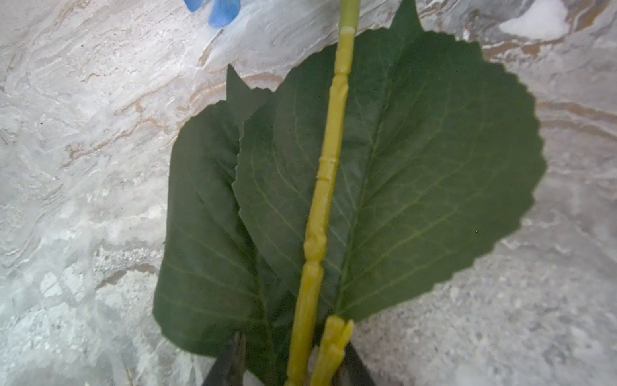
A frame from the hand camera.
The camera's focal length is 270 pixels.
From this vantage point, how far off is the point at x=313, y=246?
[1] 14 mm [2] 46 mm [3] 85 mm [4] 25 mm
3

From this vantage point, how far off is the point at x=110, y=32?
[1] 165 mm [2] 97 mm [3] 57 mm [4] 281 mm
1

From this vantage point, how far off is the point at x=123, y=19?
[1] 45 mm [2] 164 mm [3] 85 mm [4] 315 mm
2

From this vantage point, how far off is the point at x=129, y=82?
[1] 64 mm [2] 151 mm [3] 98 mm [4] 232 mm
2

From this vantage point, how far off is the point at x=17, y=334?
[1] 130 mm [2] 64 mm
1

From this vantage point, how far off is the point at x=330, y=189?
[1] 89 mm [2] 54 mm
1

